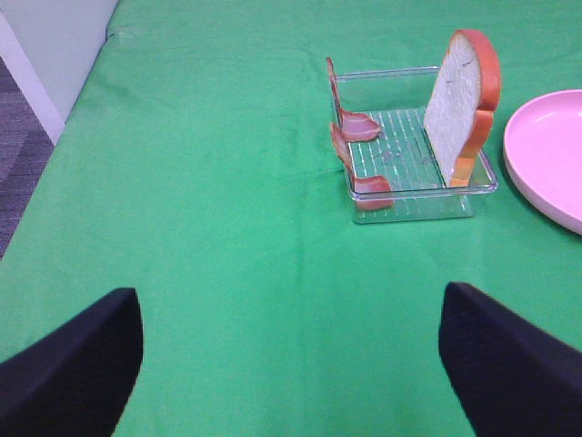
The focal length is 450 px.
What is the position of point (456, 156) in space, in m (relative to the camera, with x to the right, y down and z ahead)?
(0.161, -0.041, 0.434)

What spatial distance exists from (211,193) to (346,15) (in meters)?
0.403

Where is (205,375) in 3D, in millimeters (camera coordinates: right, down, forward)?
(-66, 139, 356)

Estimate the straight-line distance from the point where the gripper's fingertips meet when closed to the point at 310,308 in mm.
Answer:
276

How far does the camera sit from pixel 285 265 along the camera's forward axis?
0.417m

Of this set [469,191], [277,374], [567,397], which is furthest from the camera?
[469,191]

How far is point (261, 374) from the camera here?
35.4 cm

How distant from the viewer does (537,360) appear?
0.264ft

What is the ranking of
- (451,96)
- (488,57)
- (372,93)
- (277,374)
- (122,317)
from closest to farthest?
(122,317)
(277,374)
(488,57)
(451,96)
(372,93)

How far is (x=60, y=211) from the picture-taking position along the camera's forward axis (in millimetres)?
472

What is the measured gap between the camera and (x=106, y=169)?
0.509 metres

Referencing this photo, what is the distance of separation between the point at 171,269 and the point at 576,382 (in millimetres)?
384

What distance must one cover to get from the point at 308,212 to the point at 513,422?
371 mm

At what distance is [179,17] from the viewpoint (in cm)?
72.3

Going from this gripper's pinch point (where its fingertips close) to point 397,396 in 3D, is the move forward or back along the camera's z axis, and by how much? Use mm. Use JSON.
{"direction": "forward", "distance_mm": 219}

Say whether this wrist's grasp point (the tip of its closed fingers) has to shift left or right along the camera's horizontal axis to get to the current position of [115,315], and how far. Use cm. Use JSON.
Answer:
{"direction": "left", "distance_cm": 3.9}

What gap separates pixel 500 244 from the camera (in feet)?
1.383

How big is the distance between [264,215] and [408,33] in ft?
1.279

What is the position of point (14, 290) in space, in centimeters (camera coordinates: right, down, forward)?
(-25.1, 8.4, 41.4)

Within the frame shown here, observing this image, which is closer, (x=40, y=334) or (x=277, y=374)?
(x=277, y=374)

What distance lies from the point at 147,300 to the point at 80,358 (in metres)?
0.330

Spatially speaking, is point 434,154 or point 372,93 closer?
point 434,154

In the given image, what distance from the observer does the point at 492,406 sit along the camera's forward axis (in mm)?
96

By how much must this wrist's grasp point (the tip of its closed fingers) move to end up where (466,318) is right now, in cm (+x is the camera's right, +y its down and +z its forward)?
(4.1, -0.4, -1.5)

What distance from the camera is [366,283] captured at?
40.1cm

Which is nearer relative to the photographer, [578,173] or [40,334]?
[40,334]

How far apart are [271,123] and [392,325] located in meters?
0.284
